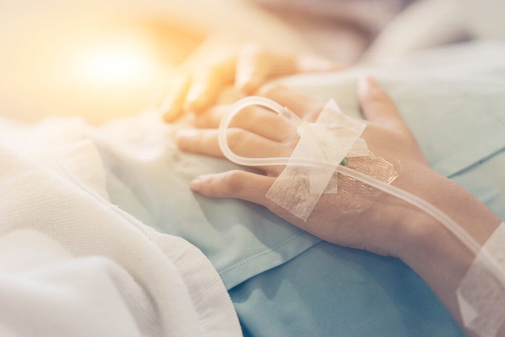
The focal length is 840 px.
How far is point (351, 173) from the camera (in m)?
0.446
